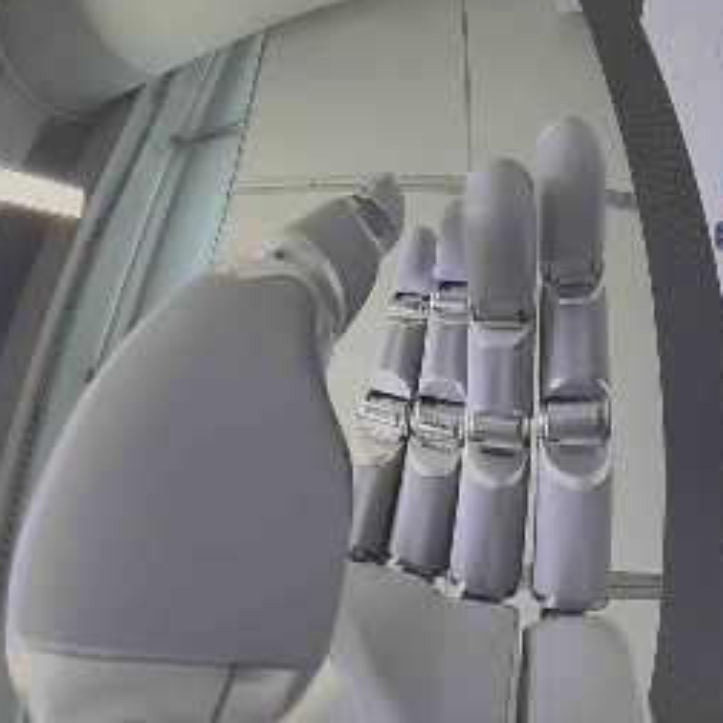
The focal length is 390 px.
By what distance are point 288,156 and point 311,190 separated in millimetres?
177

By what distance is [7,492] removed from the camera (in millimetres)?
1292

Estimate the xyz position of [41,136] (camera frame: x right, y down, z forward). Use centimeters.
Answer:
(-161.9, -92.4, 142.6)

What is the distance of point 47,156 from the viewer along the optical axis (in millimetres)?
1481

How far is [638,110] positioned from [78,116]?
2.353 m

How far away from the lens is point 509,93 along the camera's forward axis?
1158mm

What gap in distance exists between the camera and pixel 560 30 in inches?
46.07

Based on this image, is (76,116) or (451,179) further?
(76,116)

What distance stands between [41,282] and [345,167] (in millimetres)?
1516

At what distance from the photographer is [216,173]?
5.546ft

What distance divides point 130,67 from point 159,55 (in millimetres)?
182

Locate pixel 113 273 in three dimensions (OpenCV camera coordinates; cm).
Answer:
(-124.8, -35.0, 169.0)

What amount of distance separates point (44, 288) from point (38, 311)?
0.096 meters

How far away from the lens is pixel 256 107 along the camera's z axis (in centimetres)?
142.4

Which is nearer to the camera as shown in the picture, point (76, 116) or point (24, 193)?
point (24, 193)

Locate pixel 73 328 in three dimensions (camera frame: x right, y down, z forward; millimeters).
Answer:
(-1372, -115, 1535)

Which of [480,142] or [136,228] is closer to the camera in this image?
[480,142]

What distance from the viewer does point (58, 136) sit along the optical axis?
4.988 feet

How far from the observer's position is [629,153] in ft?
1.301

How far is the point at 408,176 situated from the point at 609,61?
0.791 m

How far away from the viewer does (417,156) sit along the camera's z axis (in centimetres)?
118.0
